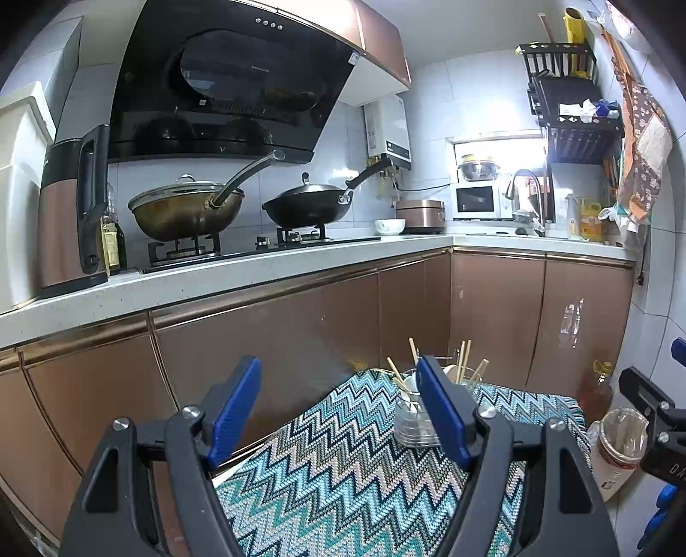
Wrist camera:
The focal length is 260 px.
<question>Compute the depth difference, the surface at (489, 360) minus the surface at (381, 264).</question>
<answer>Something like 36.6 cm.</answer>
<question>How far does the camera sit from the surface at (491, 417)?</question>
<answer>Approximately 7.1 cm.</answer>
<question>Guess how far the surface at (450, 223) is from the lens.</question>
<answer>About 164.0 cm.</answer>
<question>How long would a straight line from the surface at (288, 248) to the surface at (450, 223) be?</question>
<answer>Close to 138.0 cm.</answer>
